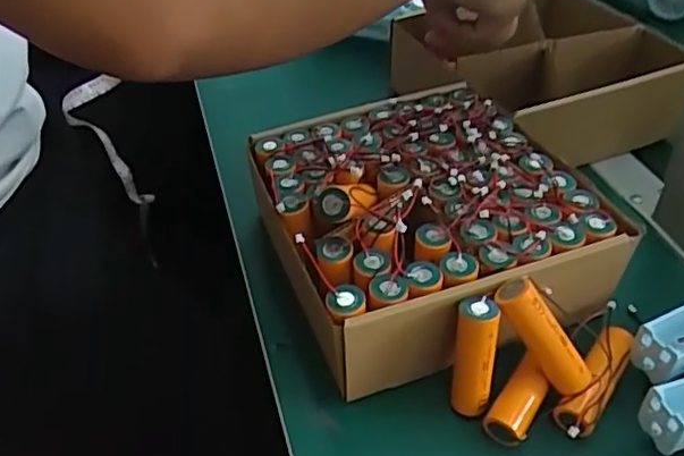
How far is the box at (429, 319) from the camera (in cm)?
43.8
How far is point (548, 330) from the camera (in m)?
0.347
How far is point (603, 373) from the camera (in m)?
0.365
